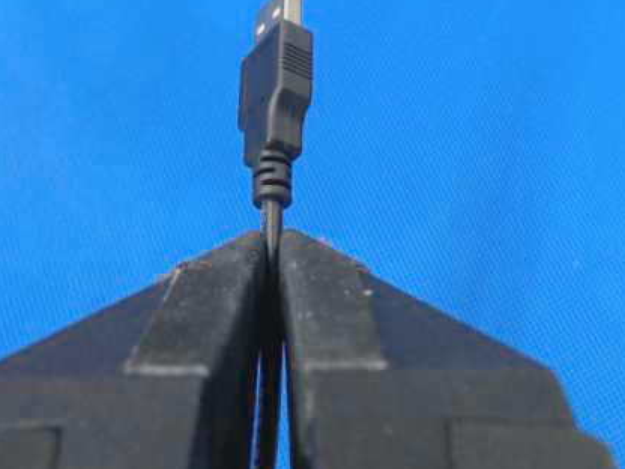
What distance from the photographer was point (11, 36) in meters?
0.280

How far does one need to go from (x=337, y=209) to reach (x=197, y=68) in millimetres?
60

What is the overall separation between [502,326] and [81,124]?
4.95 inches

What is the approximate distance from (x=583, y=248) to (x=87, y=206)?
132mm

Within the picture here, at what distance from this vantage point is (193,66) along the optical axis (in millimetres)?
280

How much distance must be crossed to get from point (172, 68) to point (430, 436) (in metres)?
0.213

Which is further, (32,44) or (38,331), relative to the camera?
(32,44)

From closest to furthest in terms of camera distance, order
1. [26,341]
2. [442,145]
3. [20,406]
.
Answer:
[20,406] < [26,341] < [442,145]

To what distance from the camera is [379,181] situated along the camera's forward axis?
0.876 ft

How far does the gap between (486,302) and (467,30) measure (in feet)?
0.288

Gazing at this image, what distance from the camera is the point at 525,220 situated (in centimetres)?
26.5

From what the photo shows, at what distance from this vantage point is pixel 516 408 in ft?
0.282

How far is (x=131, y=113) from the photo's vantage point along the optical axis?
0.271m

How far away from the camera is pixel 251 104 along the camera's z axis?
0.516ft

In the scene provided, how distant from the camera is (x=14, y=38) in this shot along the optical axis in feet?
0.917

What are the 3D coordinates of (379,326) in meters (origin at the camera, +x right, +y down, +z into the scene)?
(0.007, 0.010, 0.106)

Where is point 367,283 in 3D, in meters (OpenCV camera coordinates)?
(0.007, 0.006, 0.124)

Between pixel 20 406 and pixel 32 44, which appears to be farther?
pixel 32 44

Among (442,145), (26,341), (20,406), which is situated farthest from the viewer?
(442,145)

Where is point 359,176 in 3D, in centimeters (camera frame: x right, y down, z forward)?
(1.3, -1.6, 26.7)

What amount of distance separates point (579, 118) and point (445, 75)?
0.130 ft

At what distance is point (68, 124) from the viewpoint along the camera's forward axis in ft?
0.879
